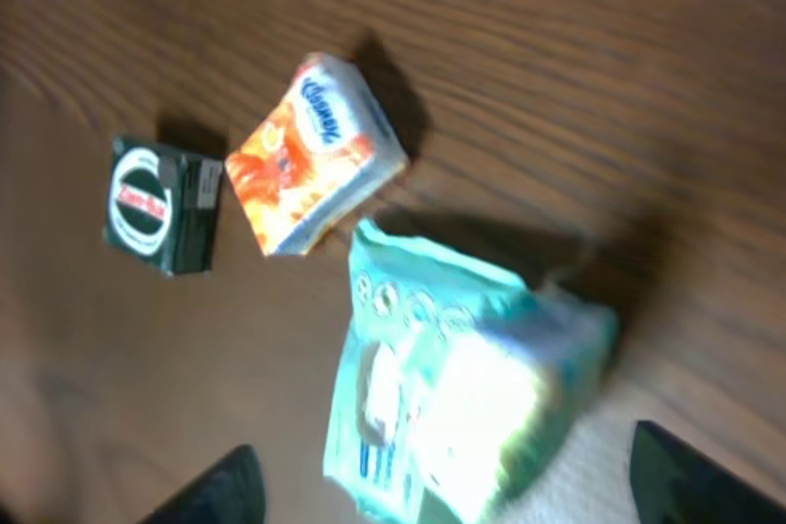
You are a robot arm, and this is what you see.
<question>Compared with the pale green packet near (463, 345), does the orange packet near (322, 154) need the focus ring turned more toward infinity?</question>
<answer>yes</answer>
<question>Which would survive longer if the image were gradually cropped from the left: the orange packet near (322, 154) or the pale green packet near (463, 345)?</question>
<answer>the pale green packet</answer>
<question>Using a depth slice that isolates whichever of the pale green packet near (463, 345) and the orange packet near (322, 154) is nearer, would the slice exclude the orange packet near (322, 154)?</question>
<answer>yes</answer>
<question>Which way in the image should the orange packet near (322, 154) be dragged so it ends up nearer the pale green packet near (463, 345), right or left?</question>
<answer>right</answer>
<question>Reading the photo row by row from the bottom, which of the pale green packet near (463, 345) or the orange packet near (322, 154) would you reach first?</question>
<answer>the pale green packet</answer>
